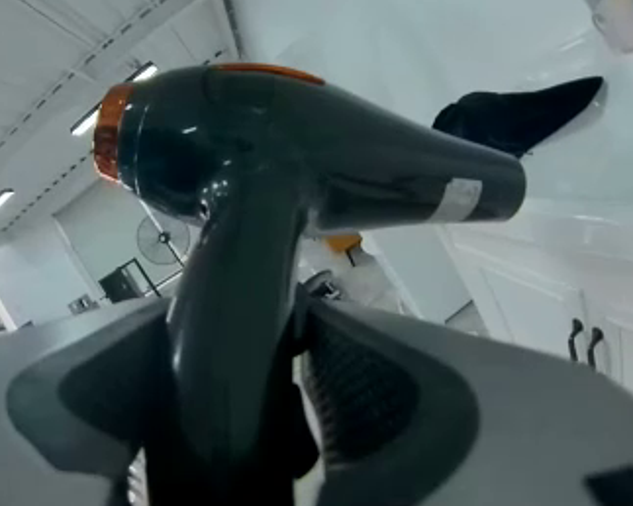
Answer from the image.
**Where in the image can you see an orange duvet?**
I can't find the orange duvet in this picture.

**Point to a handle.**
(232, 342)

